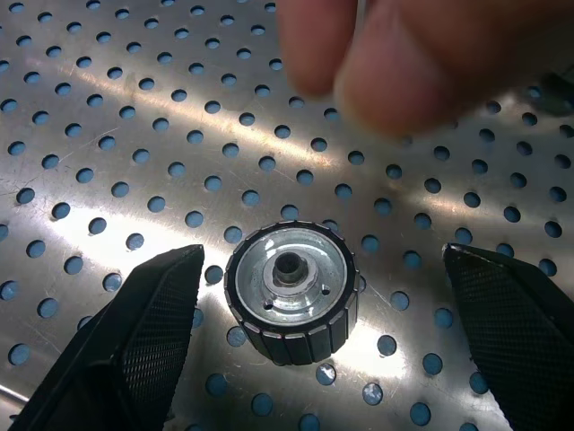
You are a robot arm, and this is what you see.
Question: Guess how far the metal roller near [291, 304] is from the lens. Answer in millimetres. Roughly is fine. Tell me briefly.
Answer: 92 mm or so.

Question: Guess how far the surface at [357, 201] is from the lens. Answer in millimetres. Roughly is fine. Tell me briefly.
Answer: 131 mm or so.

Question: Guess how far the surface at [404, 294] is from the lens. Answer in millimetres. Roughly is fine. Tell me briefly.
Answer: 114 mm or so.

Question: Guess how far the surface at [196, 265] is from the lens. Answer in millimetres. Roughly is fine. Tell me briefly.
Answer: 95 mm or so.

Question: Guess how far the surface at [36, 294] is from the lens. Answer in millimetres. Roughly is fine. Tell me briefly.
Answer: 119 mm or so.

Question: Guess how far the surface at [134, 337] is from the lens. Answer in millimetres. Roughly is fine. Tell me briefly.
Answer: 63 mm or so.

